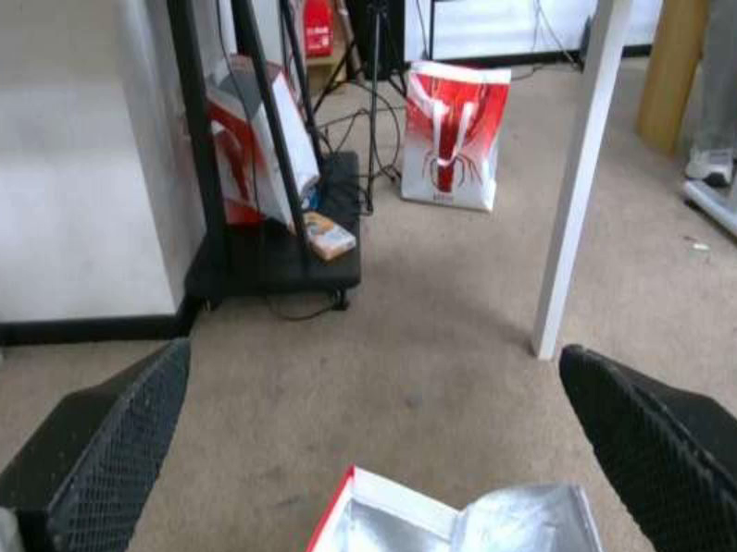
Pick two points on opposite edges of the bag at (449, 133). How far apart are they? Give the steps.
Physical size: about 26.0 cm
Edges: (407, 128), (496, 139)
Apparent size = sqrt((496 - 407)^2 + (139 - 128)^2) = 90 px
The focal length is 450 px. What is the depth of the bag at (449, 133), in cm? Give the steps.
Depth = focal length * physical size / apparent size = 450 * 26.0 / 90 = 130.0 cm
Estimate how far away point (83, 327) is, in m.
1.030
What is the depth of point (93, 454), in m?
0.071
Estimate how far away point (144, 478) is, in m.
0.089
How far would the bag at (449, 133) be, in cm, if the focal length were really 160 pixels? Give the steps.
Depth = focal length * physical size / apparent size = 160 * 26.0 / 90 = 46.2 cm
